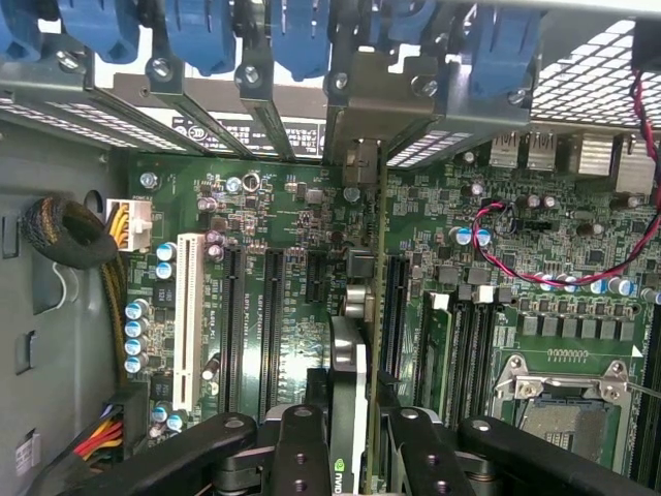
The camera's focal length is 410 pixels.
Could you estimate how far the green motherboard at 258,206 is from the camera? Answer: 8.0 inches
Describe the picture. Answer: A black gripper holds a graphics card upright over a green motherboard inside an open computer case, with blue latches along the top and a CPU socket on the right.
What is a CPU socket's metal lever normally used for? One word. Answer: Locking
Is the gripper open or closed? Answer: Closed on a card
